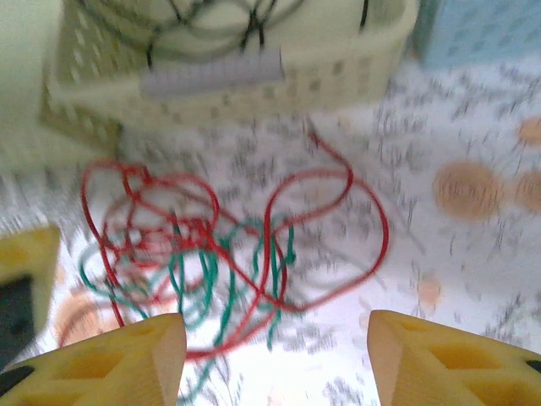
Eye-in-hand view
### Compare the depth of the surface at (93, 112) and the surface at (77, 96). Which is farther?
The surface at (93, 112) is further.

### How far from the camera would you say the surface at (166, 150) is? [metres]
0.264 meters.

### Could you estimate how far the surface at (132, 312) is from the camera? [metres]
Roughly 0.241 meters from the viewpoint.

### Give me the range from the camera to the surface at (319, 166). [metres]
That's 0.231 meters.

